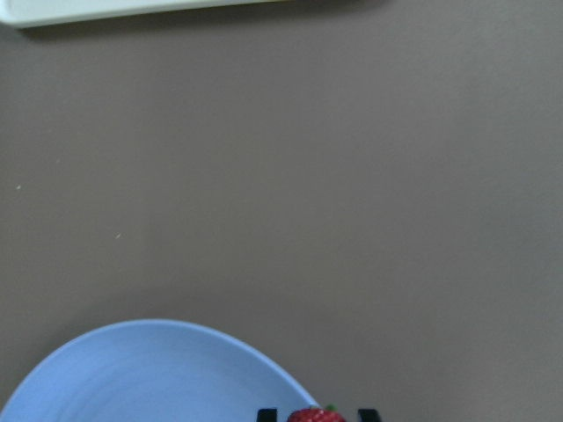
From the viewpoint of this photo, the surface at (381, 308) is 0.218 m away.
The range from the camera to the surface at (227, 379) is 0.224 m.
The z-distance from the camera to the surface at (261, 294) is 0.233 m.
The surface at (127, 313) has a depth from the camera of 0.250 m.
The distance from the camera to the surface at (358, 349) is 0.217 m.
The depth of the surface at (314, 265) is 0.229 m.
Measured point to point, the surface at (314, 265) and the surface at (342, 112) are 0.090 m apart.
